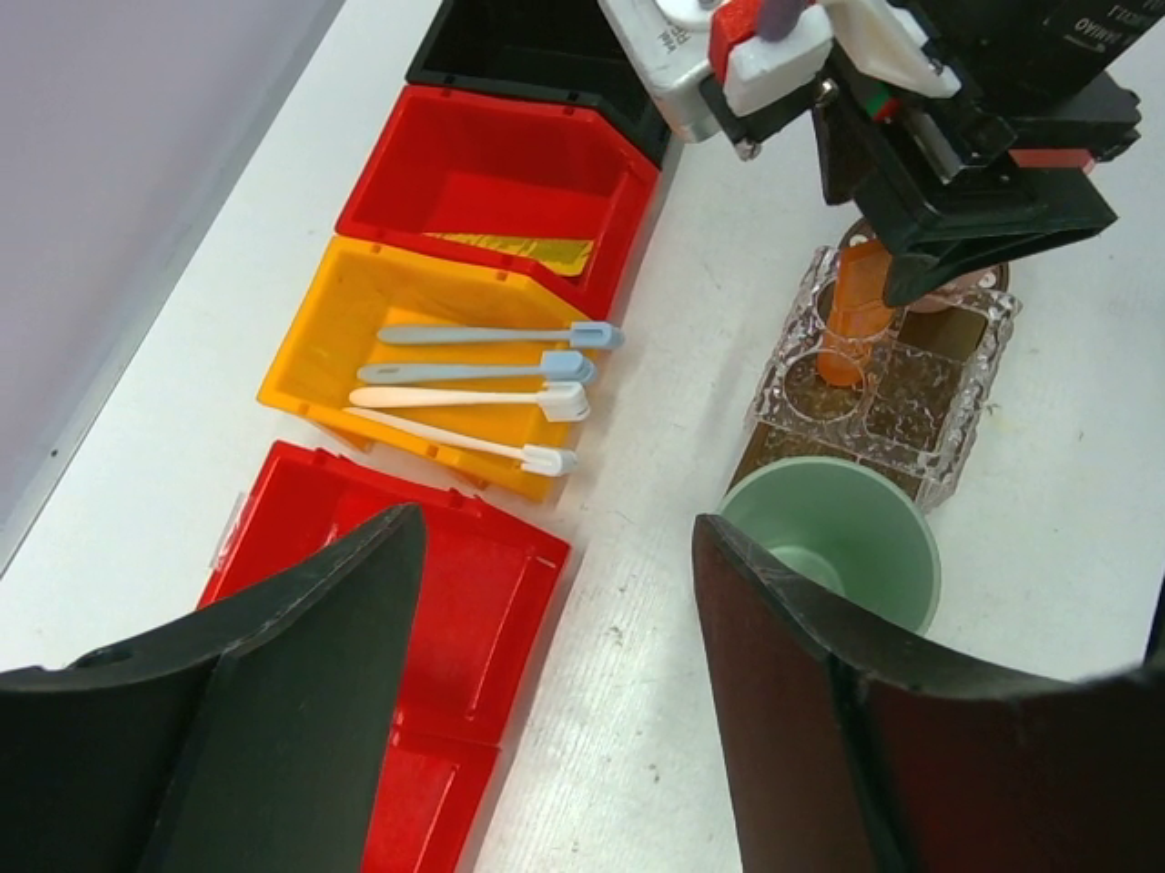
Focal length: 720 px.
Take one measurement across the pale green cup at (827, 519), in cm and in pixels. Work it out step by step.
Actual size ≈ 8.0 cm
Edge pixels: (744, 478), (940, 575)
Apparent size = sqrt((940 - 744)^2 + (575 - 478)^2) = 219 px
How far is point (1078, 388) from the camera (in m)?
0.424
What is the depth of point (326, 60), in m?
0.614
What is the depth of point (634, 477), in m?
0.457
